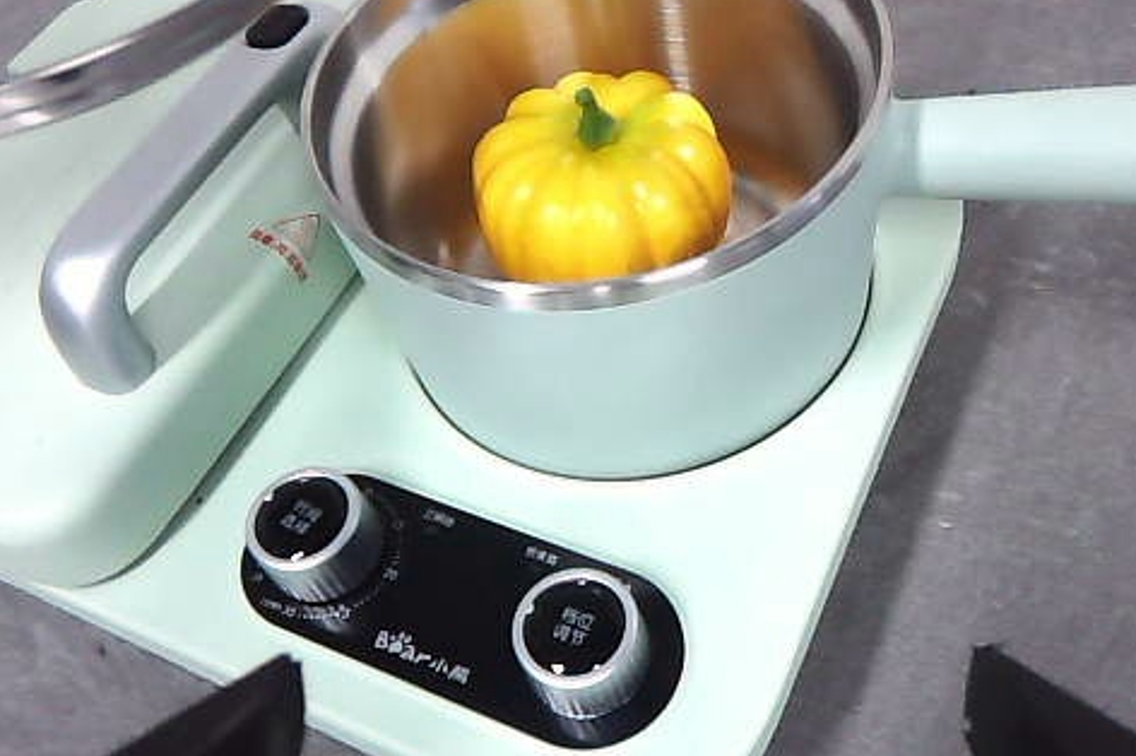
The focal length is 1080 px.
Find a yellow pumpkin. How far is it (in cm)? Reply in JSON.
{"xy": [605, 172], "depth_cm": 31.3}
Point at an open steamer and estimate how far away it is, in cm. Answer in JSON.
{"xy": [648, 371], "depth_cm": 27.3}
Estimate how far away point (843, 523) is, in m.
0.30
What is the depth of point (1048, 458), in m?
0.36
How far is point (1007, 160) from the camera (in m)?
0.28
